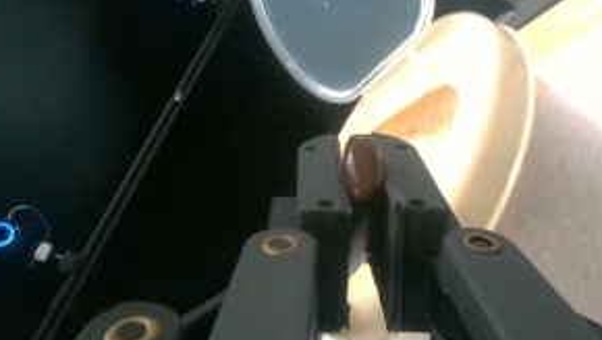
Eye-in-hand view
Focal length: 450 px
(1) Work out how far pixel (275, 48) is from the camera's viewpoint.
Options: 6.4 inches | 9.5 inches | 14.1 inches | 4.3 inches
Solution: 14.1 inches
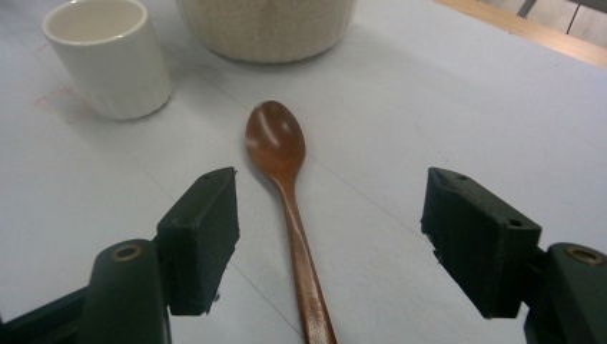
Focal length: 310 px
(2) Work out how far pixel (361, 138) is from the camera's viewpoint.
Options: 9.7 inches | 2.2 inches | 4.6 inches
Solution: 9.7 inches
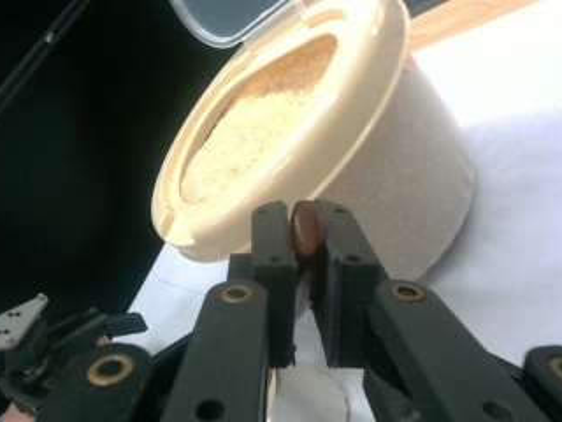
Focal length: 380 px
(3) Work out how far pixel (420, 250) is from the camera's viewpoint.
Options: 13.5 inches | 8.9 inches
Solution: 8.9 inches
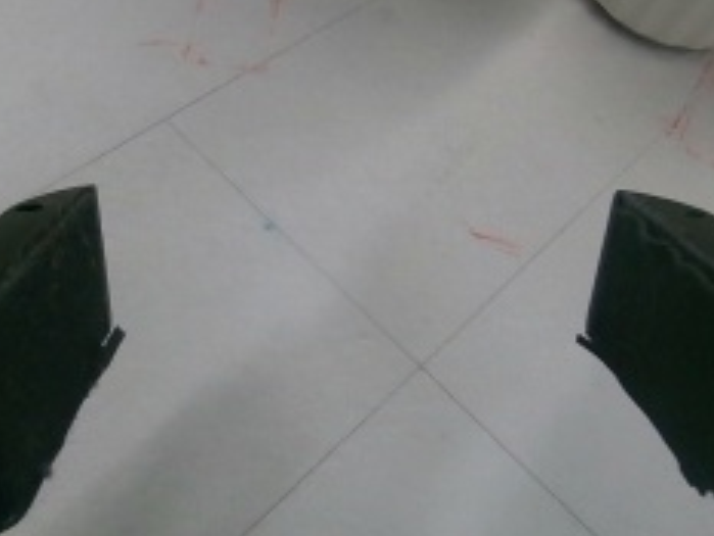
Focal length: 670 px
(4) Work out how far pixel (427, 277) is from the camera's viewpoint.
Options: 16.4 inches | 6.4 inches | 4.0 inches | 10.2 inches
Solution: 6.4 inches
